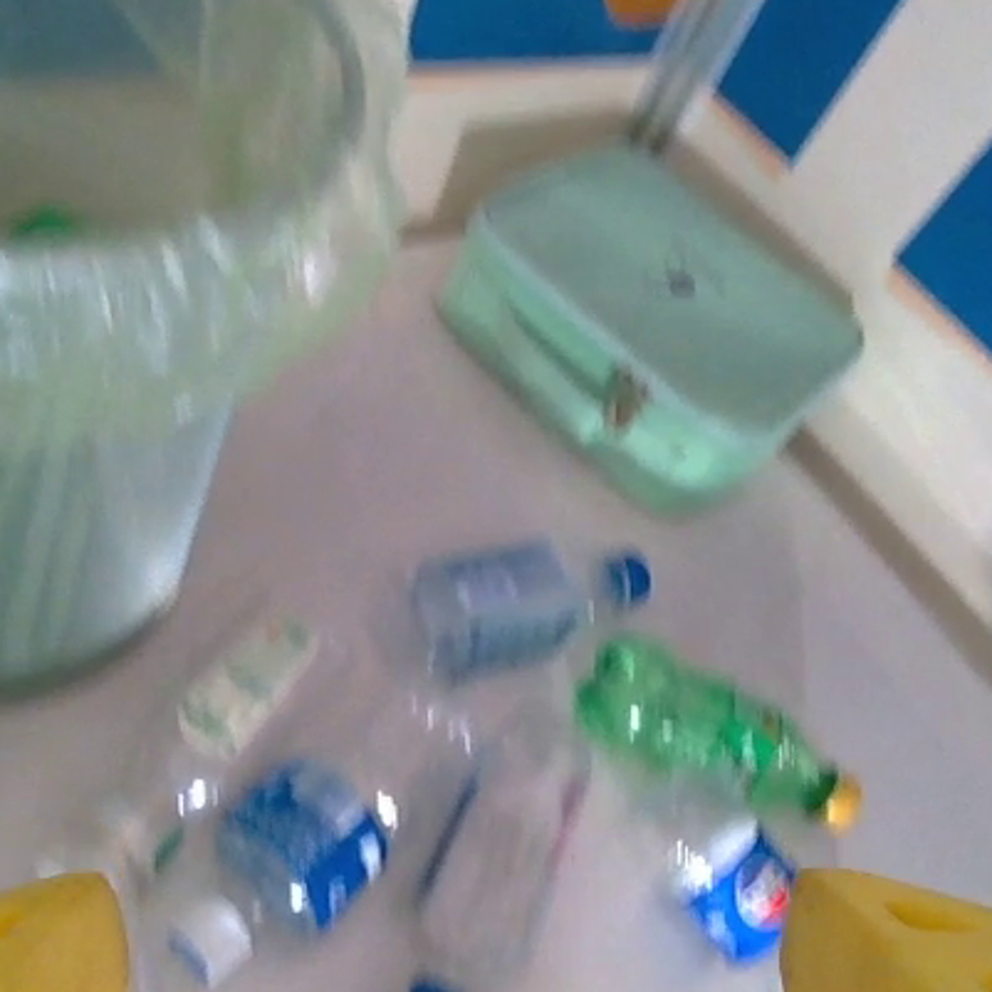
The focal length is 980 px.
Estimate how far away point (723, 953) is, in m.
0.492
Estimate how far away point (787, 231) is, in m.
0.777
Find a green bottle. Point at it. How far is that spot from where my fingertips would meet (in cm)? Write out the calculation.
Where the fingertips would meet: at (453, 922), depth ≈ 9.4 cm
Green bottle: at (659, 711), depth ≈ 51.3 cm
Ahead = object depth - fingertip depth = 51.3 - 9.4 = 41.9 cm
Right of the fingertips ≈ 11.6 cm
Down from the fingertips ≈ 4.5 cm
Straight-line distance = sqrt(ahead^2 + right^2 + down^2) = sqrt(41.9^2 + 11.6^2 + 4.5^2) = 43.7 cm
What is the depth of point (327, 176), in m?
0.285
